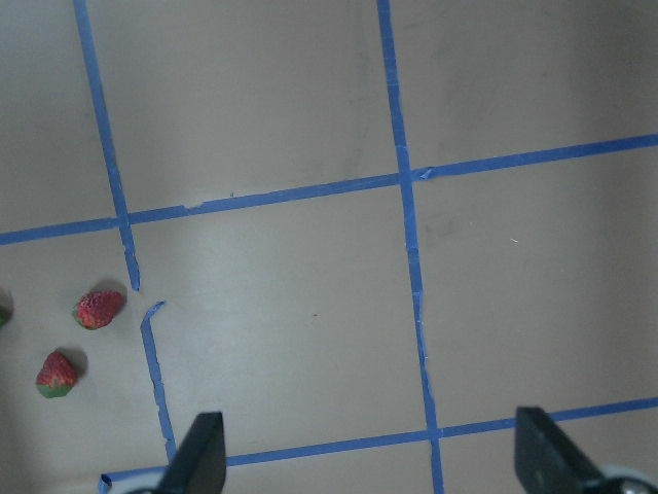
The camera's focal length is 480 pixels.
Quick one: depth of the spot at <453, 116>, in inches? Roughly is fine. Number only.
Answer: 16
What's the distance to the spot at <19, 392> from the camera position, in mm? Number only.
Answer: 436
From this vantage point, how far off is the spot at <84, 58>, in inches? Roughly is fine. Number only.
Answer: 15
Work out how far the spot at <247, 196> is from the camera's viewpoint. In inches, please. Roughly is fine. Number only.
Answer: 16
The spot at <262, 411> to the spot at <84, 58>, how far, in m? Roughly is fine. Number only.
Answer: 0.34
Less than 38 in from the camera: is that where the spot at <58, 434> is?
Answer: yep
